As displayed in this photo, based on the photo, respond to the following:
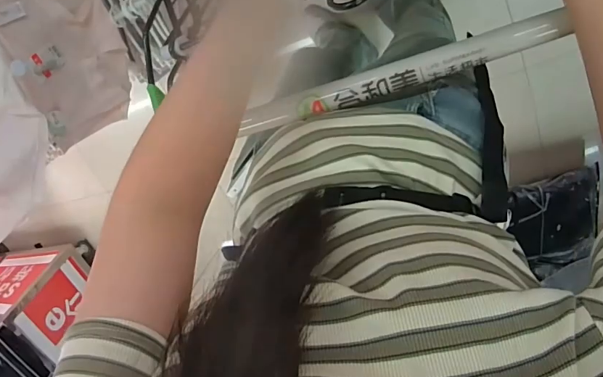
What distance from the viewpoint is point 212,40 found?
1.244ft

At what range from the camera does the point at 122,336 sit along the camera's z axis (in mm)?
260

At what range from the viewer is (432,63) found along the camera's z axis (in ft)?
1.245

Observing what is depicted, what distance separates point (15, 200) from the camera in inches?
16.51

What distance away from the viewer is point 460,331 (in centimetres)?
20.5

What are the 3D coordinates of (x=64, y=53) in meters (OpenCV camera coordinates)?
(-0.406, -0.220, 0.663)

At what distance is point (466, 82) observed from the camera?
1.504ft

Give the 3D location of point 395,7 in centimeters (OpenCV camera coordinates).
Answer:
(24.8, -44.7, 105.1)

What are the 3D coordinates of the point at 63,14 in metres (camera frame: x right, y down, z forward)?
(-0.419, -0.294, 0.663)

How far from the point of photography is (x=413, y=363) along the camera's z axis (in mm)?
201

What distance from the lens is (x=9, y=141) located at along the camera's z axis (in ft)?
1.412

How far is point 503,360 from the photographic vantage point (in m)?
0.190

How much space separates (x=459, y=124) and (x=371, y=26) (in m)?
0.940

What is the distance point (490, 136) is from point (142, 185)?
1.017ft
